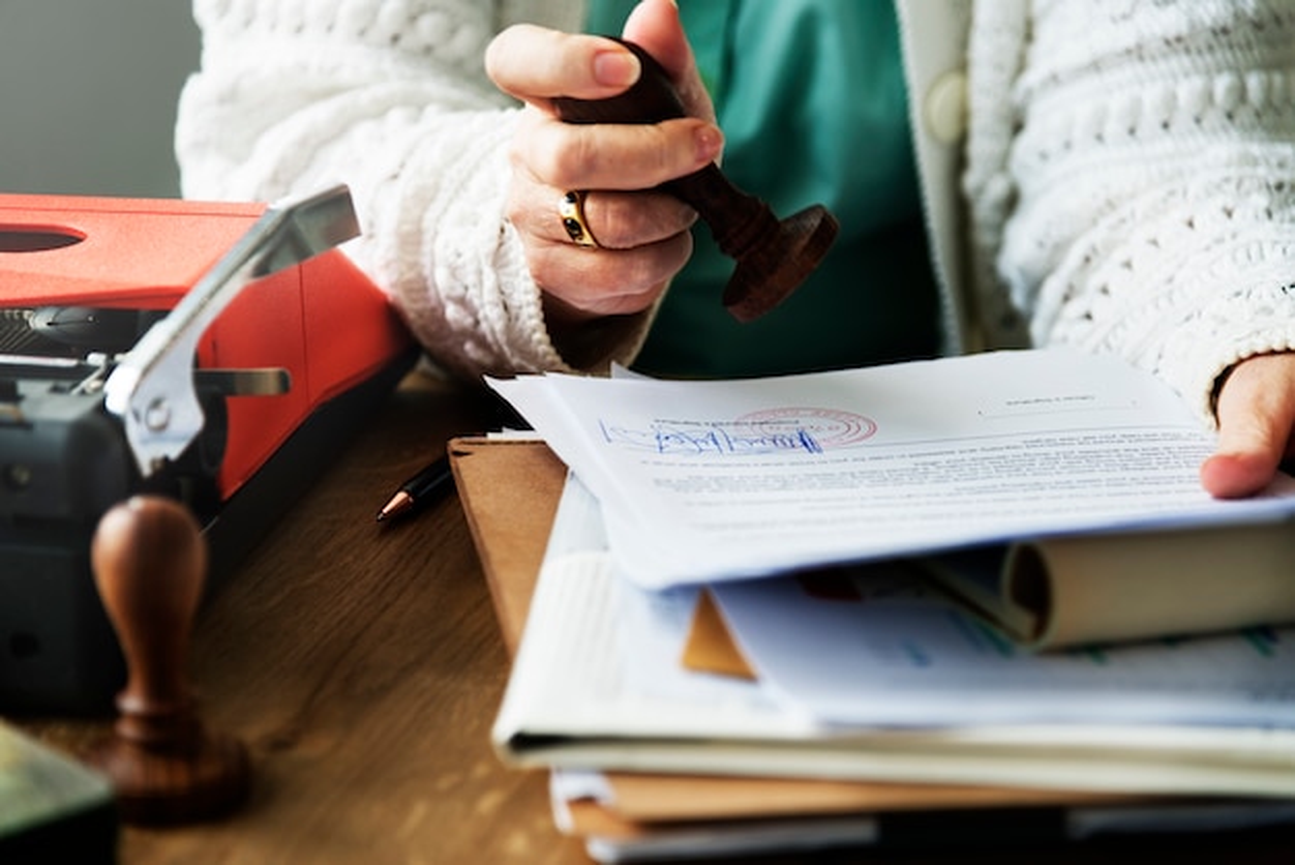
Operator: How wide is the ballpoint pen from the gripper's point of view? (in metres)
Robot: 0.011
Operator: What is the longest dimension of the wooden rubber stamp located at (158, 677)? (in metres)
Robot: 0.088
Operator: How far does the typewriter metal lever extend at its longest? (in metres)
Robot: 0.100
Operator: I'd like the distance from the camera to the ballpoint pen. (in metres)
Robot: 0.786
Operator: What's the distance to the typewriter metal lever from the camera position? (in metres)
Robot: 0.655
